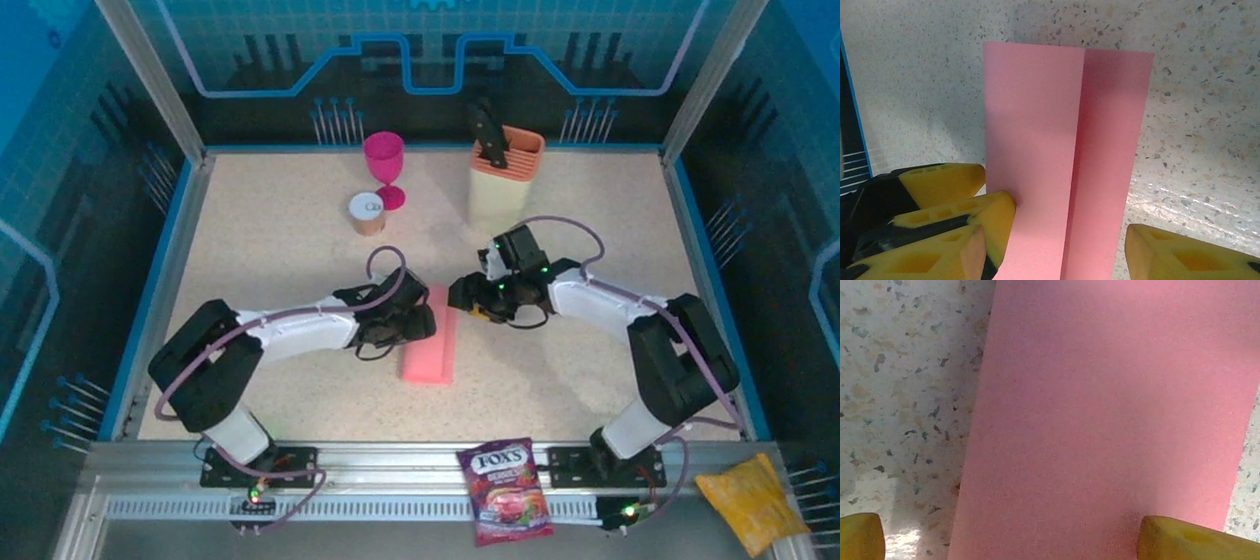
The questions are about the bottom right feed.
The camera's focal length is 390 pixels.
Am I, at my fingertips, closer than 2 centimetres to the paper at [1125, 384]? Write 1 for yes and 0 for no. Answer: 0
